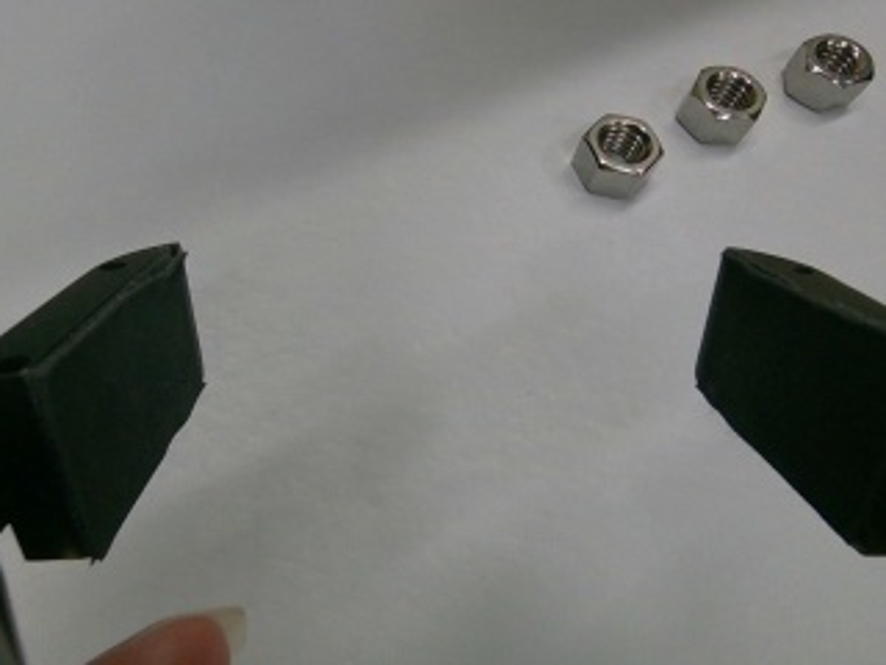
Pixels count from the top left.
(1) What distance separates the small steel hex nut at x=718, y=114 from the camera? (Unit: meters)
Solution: 0.18 m
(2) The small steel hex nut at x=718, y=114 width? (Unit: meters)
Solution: 0.02 m
